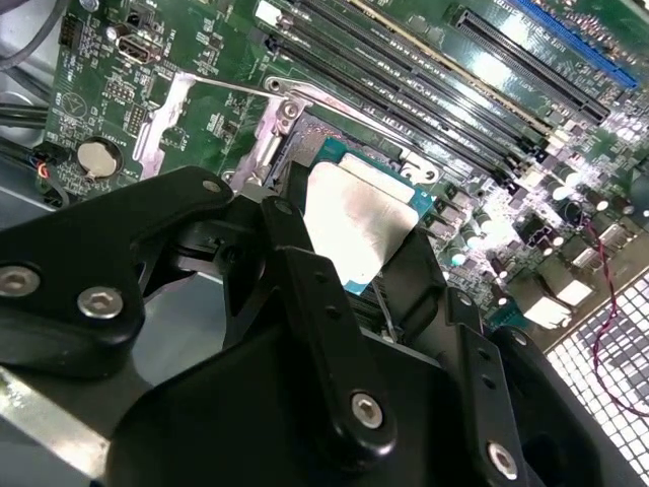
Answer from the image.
Question: Distance of the spot at pixel (147, 76) from the lens? Round it.
Answer: 19 centimeters

Question: does the spot at pixel (559, 361) exceed 40 centimeters in distance from the camera
Answer yes or no.
Answer: No

Question: Is it the spot at pixel (536, 410) or the spot at pixel (124, 363) that's farther from the camera?
Answer: The spot at pixel (536, 410)

Question: Q: distance between the spot at pixel (167, 350) and the spot at pixel (559, 361)? Round it.
Answer: 22 centimeters

Question: What's the depth of the spot at pixel (167, 350) in this frame? Round it.
Answer: 20 centimeters

Question: Of the spot at pixel (275, 281) and the spot at pixel (491, 300), which sits deeper in the scene?
Answer: The spot at pixel (491, 300)

Question: need distance the spot at pixel (536, 410) to the spot at pixel (275, 281)
Round it.
Answer: 7 centimeters

